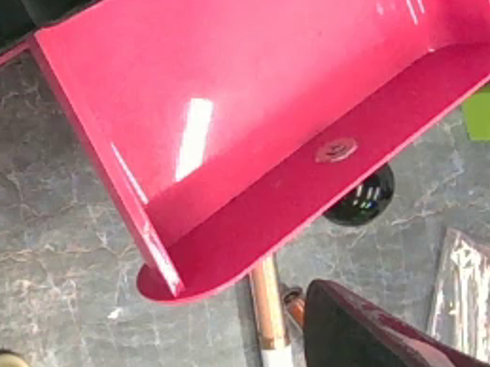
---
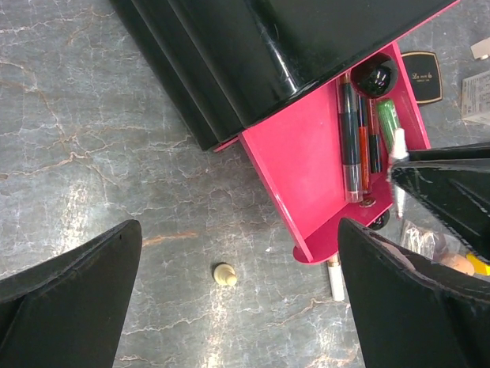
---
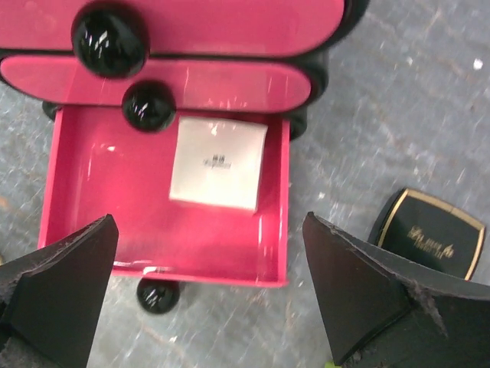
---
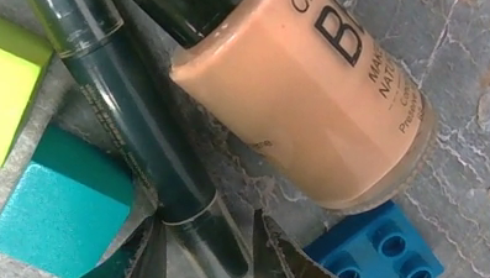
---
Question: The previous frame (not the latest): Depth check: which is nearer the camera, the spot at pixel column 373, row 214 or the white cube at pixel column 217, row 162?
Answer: the white cube at pixel column 217, row 162

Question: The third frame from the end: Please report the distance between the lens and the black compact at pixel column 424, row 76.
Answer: ~423 mm

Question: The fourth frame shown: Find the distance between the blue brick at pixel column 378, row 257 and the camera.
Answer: ~156 mm

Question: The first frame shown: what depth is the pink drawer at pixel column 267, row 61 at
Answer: ~304 mm

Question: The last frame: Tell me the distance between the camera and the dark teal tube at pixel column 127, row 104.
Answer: ~120 mm

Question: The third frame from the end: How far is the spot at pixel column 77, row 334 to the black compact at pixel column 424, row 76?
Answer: ~460 mm

